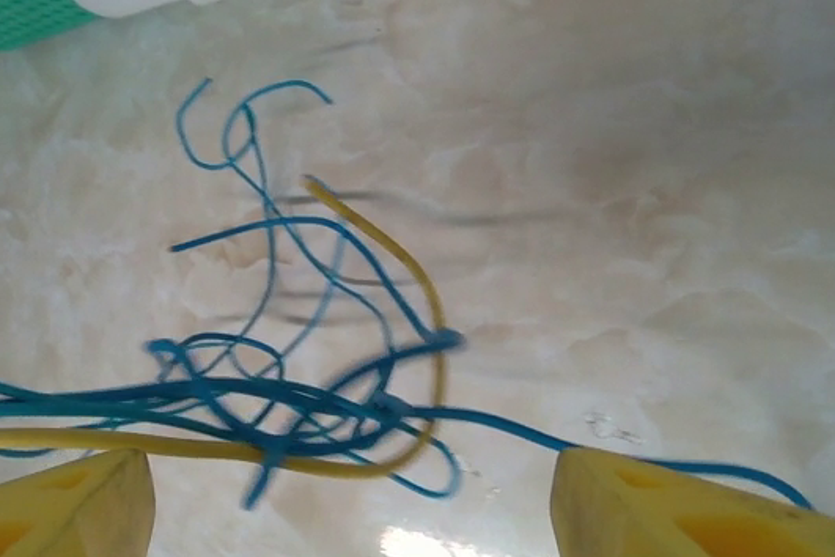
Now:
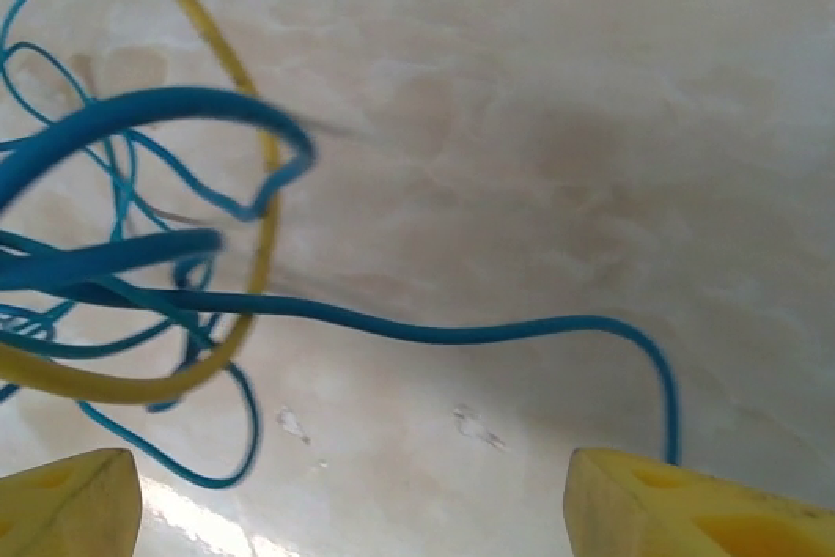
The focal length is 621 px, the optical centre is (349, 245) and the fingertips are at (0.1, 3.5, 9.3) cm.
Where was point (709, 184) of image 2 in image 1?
[739, 160]
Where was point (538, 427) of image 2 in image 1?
[661, 414]
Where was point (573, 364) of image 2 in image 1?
[673, 352]
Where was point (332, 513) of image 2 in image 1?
[517, 530]
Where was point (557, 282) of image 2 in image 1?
[634, 286]
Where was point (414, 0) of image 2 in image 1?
[442, 98]
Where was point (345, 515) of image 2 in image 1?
[527, 529]
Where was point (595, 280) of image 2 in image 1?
[667, 274]
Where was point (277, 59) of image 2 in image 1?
[358, 180]
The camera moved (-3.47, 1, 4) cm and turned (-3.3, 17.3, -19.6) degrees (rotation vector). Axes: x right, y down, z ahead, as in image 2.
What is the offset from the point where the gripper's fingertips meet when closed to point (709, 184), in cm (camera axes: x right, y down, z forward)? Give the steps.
Match in image 1: (739, 160)
Lens distortion: small
Corrected for the turn = (739, 160) rotated by (3.3, -17.3, 19.6) degrees = (528, 227)
Disparity in x = 528 - 709 = -181 px
Pixels from centre = 528 - 349 = 179 px
Depth = (focal length × move right - pixels from centre × move ahead) / disparity = (621 × (-3.47) - 179 × 4) / (-181) = (-2154.87 - 716) / (-181) = -2870.87 / (-181) = 15.9 cm
Right of the camera = (x - centre x) × depth / focal length = (709 - 349) × 15.9 / 621 = 9.2 cm
Down from the camera = (y - centre y) × depth / focal length = (184 - 245) × 15.9 / 621 = -1.6 cm
From the fingertips = (right, down, depth) - fingertips = (9.2, -1.6, 15.9) - (0.1, 3.5, 9.3) = (9.1, -5.1, 6.6) cm
Is that point where the fingertips would close? no
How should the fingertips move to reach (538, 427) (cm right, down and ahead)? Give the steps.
Match in image 1: (661, 414)
Lens distortion: small
Corrected for the turn = (661, 414) rotated by (3.3, -17.3, 19.6) degrees = (392, 420)
Disparity in x = 392 - 538 = -146 px
Pixels from centre = 392 - 349 = 43 px
Depth = (focal length × move right - pixels from centre × move ahead) / disparity = (621 × (-3.47) - 43 × 4) / (-146) = (-2154.87 - 172) / (-146) = -2326.87 / (-146) = 15.9 cm
Right of the camera = (x - centre x) × depth / focal length = (538 - 349) × 15.9 / 621 = 4.8 cm
Down from the camera = (y - centre y) × depth / focal length = (427 - 245) × 15.9 / 621 = 4.7 cm
From the fingertips = (right, down, depth) - fingertips = (4.8, 4.7, 15.9) - (0.1, 3.5, 9.3) = (4.7, 1.2, 6.6) cm
Is that point where the fingertips would close? no
